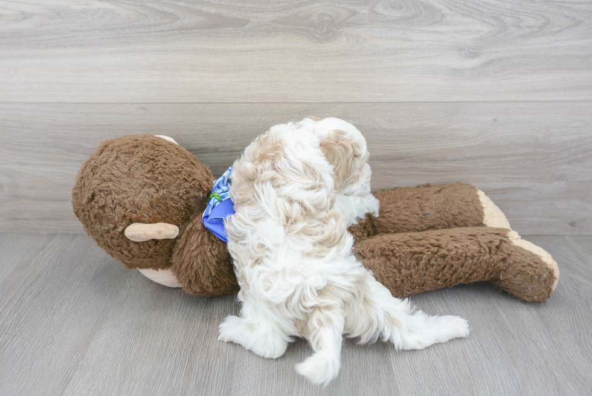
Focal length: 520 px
### What depth does the camera see the white curly puppy @ 312,250 at?
[A] 150 millimetres [B] 284 millimetres [C] 538 millimetres
C

### Need the closer of the blue patterned fabric bow @ 218,207 and the spot at 420,100 to the camera.
[A] the spot at 420,100 [B] the blue patterned fabric bow @ 218,207
B

### I'd like the distance from the camera to the spot at 278,143.
[A] 567 millimetres [B] 388 millimetres
A

### Less than 300 millimetres from the camera: is that where the brown stuffed animal @ 391,243 is?
[A] Yes [B] No
B

### Depth of the spot at 60,5 from the viewer?
[A] 1350 millimetres [B] 663 millimetres
B

### Looking at this photo, what's the depth of the spot at 527,94?
[A] 322 millimetres [B] 691 millimetres
B

